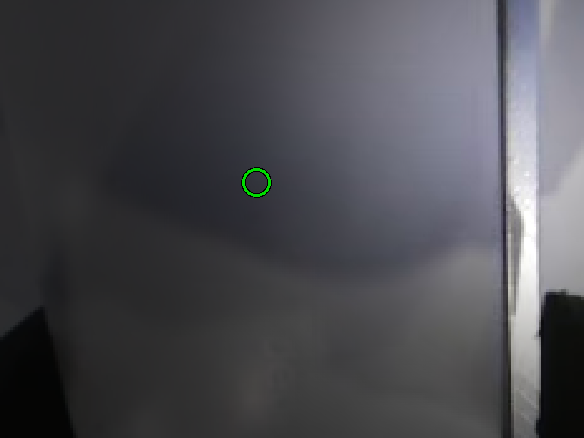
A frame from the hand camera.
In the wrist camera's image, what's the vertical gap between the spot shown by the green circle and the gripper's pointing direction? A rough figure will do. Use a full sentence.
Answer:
On the wrist cam picture, the spot shown by the green circle is away from where the fingers aim, vertically, by 3 cm up.
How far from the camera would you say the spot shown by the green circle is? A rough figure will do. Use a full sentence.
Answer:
The spot shown by the green circle is at a depth of 10 cm.
